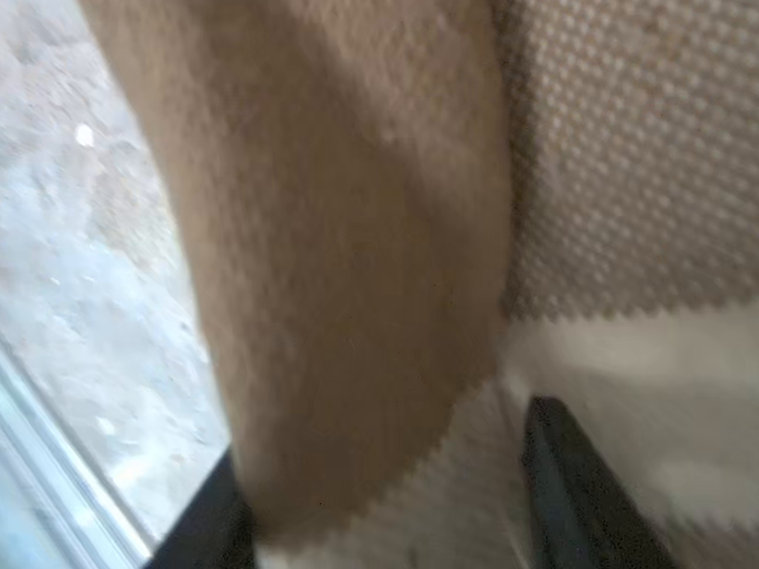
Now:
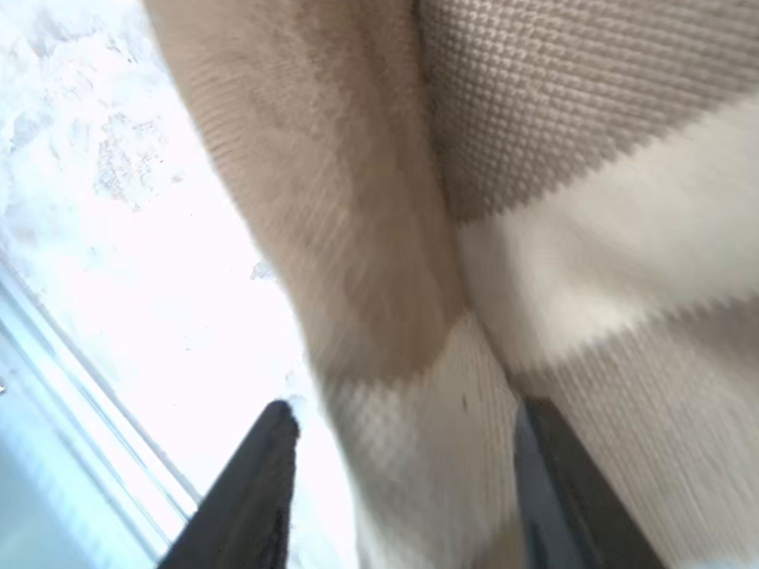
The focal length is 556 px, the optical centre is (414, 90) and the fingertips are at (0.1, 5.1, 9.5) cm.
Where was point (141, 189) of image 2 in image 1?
[148, 240]
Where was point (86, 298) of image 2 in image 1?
[73, 359]
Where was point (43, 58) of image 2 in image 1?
[27, 66]
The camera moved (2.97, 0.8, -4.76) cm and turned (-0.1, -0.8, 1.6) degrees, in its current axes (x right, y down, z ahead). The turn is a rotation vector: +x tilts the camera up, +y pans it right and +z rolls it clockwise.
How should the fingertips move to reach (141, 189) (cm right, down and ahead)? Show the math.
Match in image 1: (148, 240)
Lens distortion: small
Corrected for the turn = (148, 240) rotated by (0.1, 0.8, -1.6) degrees = (162, 245)
Disparity in y = 245 - 189 = 56 px
Pixels from centre = 245 - 90 = 155 px
Depth = (focal length · move down - pixels from centre · move ahead) / disparity = (556 · 0.8 - 155 · (-4.76)) / 56 = (444.8 - (-737.8)) / 56 = 1182.6 / 56 = 21.1 cm
Right of the camera ≈ -10.4 cm
Down from the camera ≈ 3.5 cm
Offset = (right, down, depth) - fingertips = (-10.4, 3.5, 21.1) - (0.1, 5.1, 9.5) = (-10.5, -1.6, 11.6) cm
Between the fingers? no
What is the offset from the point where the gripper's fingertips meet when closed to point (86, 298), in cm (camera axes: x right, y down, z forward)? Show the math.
Match in image 1: (73, 359)
Lens distortion: small
Corrected for the turn = (73, 359) rotated by (0.1, 0.8, -1.6) degrees = (91, 365)
Disparity in y = 365 - 298 = 67 px
Pixels from centre = 365 - 90 = 275 px
Depth = (focal length · move down - pixels from centre · move ahead) / disparity = (556 · 0.8 - 275 · (-4.76)) / 67 = (444.8 - (-1309)) / 67 = 1753.8 / 67 = 26.2 cm
Right of the camera ≈ -15.4 cm
Down from the camera ≈ 9.2 cm
Offset = (right, down, depth) - fingertips = (-15.4, 9.2, 26.2) - (0.1, 5.1, 9.5) = (-15.5, 4.1, 16.7) cm
Between the fingers? no
